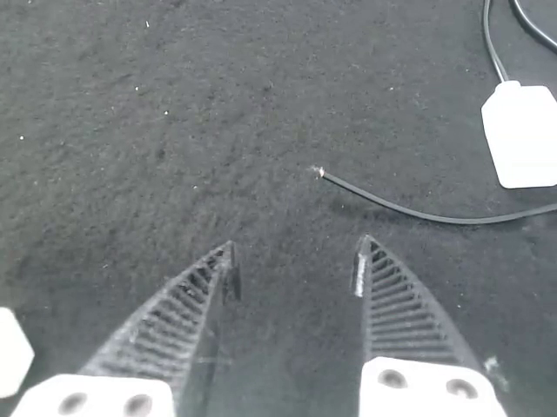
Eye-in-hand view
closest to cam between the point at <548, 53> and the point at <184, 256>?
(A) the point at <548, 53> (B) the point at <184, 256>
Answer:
(B)
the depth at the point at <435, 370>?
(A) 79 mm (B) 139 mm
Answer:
(A)
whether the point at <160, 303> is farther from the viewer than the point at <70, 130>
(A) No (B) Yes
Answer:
(A)
